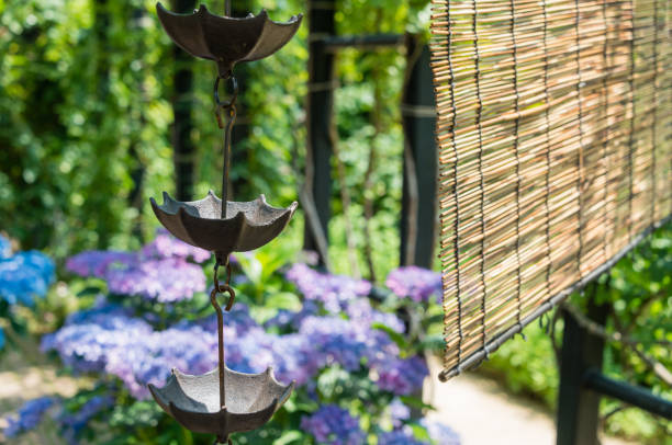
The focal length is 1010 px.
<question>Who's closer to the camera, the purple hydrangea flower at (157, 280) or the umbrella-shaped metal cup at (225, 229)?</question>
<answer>the umbrella-shaped metal cup</answer>
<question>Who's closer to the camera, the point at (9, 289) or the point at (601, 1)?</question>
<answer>the point at (601, 1)</answer>
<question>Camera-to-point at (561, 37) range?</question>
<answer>approx. 96.1 cm</answer>
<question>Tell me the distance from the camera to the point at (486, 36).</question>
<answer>approx. 87.9 cm</answer>
